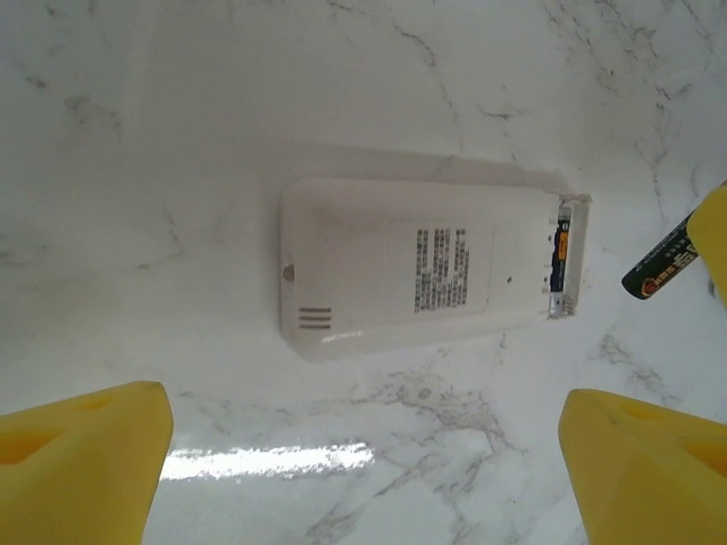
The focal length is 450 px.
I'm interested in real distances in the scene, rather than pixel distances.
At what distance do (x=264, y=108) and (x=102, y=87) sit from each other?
39mm

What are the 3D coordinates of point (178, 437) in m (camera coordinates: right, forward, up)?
(-0.052, 0.126, -0.048)

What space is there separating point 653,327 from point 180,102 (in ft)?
0.82

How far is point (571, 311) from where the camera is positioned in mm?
183

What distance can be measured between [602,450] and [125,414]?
0.09 metres

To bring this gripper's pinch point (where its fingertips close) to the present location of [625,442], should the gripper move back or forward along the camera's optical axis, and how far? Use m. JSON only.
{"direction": "back", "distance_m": 0.023}

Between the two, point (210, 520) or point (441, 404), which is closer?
point (210, 520)

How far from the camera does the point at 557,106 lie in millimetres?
178

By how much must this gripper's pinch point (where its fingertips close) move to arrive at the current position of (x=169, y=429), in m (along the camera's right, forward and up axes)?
(-0.043, 0.001, -0.005)

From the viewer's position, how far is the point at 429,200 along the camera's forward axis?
13.5 centimetres

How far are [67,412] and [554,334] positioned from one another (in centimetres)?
18.4

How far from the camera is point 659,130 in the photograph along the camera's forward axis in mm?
214

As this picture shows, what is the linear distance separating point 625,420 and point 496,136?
118mm

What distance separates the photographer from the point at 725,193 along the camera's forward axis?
12.1 cm

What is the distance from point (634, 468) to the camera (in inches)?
2.74

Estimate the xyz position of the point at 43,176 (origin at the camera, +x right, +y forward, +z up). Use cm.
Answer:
(-7.4, 10.2, 2.2)

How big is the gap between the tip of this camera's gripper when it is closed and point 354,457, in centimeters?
7.1

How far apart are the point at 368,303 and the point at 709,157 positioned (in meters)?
0.23

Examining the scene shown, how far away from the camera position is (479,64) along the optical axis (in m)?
0.16

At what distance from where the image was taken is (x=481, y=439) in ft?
0.61

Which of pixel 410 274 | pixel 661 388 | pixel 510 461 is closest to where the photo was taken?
pixel 410 274

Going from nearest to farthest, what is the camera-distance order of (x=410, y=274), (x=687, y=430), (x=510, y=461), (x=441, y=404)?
1. (x=687, y=430)
2. (x=410, y=274)
3. (x=441, y=404)
4. (x=510, y=461)

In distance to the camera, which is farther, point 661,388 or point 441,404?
point 661,388

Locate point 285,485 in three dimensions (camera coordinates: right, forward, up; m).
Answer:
(-0.025, 0.145, -0.070)

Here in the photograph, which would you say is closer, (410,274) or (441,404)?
(410,274)

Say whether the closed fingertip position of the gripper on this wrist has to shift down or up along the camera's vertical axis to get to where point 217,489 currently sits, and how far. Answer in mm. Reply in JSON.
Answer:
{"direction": "down", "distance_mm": 37}

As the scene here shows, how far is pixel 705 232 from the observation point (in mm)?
124
